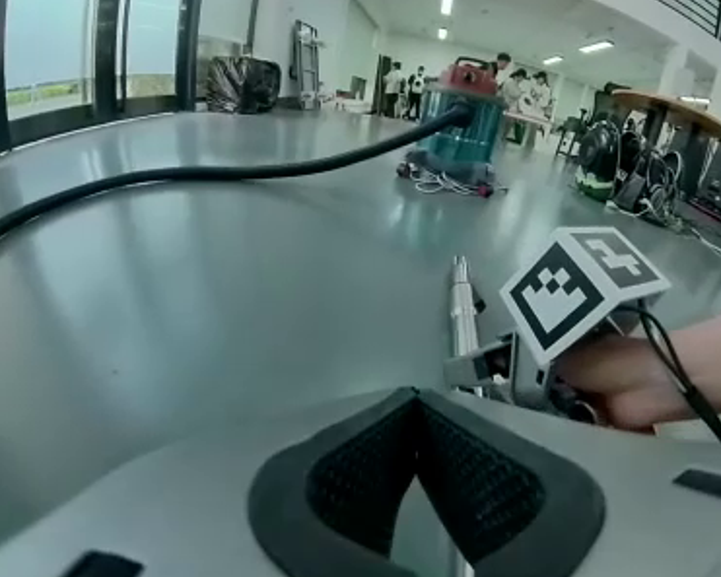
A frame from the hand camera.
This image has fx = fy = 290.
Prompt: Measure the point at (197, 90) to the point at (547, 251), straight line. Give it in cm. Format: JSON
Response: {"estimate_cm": 322.5}

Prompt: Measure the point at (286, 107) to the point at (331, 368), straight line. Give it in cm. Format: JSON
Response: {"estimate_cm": 391.6}

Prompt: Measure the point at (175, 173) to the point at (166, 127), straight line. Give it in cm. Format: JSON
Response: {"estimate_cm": 125.8}

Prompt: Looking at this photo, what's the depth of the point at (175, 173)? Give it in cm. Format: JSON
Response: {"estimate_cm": 75.2}

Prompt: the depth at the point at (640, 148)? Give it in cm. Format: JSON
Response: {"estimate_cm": 101.5}

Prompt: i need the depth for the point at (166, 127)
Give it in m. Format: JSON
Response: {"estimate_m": 1.554}

